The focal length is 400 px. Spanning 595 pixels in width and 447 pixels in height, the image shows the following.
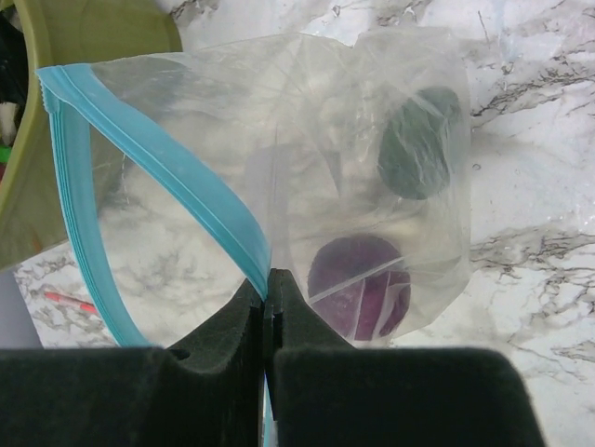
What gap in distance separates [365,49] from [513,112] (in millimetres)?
119

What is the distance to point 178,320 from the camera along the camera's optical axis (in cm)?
51.8

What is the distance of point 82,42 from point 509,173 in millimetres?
325

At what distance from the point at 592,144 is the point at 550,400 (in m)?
0.214

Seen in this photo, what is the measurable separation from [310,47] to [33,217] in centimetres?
29.9

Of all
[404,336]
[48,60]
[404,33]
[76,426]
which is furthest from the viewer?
[404,336]

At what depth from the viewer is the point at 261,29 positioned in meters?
0.354

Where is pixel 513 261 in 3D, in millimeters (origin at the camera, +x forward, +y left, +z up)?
(321, -171, -30)

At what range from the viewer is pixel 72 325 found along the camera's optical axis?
63.4 centimetres

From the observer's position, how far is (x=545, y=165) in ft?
0.961

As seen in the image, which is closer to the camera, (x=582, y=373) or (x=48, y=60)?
(x=48, y=60)

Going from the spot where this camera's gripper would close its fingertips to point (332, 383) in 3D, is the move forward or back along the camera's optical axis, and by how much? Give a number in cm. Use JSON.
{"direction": "back", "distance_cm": 11.7}

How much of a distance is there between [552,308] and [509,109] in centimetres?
15.9

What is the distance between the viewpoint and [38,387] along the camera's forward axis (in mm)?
31

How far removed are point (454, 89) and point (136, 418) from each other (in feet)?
1.051

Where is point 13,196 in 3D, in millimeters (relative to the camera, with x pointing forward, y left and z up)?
(318, 230, 22)

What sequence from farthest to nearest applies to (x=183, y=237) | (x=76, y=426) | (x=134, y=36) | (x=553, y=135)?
(x=183, y=237) → (x=134, y=36) → (x=553, y=135) → (x=76, y=426)

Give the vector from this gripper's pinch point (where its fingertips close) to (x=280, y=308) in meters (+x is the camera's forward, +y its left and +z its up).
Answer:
(-0.047, -0.006, -0.002)

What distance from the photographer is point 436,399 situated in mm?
31

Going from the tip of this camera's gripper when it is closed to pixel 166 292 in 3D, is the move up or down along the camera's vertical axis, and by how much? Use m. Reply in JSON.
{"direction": "down", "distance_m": 0.069}

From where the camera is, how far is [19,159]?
289 millimetres

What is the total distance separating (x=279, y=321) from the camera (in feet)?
0.306

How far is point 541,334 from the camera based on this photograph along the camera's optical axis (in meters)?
0.329

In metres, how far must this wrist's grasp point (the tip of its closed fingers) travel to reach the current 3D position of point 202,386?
0.104

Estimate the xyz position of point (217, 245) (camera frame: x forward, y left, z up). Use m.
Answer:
(0.452, 0.091, -0.025)

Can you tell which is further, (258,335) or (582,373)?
(582,373)

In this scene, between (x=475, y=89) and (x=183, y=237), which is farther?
(x=183, y=237)
